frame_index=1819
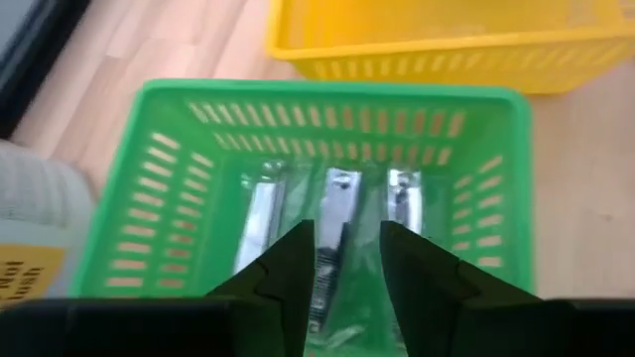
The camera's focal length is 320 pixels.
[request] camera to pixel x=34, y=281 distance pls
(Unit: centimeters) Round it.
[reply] 15 centimeters
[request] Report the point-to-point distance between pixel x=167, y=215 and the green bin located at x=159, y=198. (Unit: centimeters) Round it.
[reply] 1 centimeter
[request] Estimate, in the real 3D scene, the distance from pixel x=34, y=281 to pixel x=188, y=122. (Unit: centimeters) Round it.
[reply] 11 centimeters
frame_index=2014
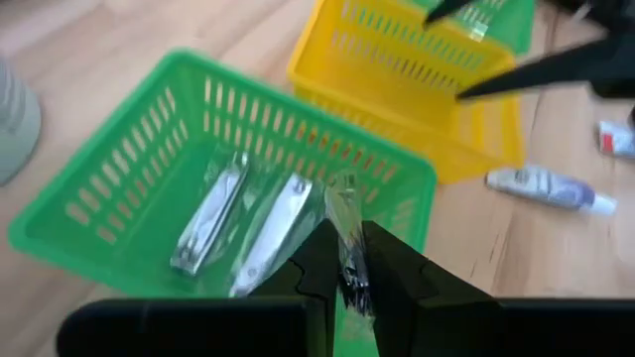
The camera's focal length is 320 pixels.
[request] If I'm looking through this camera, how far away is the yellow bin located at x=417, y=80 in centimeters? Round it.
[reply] 28 centimeters
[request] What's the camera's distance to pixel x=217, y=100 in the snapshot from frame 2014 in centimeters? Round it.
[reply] 18 centimeters
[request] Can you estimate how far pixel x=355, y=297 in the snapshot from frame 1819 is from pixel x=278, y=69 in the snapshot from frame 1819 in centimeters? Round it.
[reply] 14 centimeters
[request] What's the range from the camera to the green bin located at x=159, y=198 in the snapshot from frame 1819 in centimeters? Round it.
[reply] 14 centimeters
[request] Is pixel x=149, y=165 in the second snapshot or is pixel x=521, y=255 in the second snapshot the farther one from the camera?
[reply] Pixel x=521, y=255 in the second snapshot
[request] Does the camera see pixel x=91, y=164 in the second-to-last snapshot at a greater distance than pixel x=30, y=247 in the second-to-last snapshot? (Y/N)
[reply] Y
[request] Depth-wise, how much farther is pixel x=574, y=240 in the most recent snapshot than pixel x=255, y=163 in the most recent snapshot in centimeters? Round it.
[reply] 5 centimeters
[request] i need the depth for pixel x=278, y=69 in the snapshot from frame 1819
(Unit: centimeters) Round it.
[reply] 20 centimeters
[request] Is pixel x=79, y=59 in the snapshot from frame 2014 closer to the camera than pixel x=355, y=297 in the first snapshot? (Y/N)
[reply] N
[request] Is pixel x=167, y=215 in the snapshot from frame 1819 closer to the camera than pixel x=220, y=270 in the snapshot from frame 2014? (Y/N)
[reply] Y
